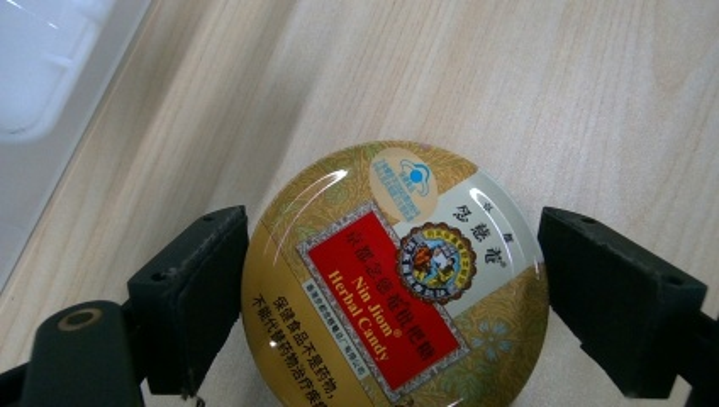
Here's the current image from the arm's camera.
sensor-to-pixel (172, 94) distance (centimetres):
11.7
pixel (638, 19) distance from pixel (38, 255) (centimetres):
20.1
pixel (499, 273) vs pixel (638, 19) farther:
pixel (638, 19)
pixel (38, 255) camera distance (centimetres):
11.0
est. distance pixel (477, 144) to pixel (499, 273) (centimetres):
4.5
pixel (543, 372) range from camera (centimetres):
10.3
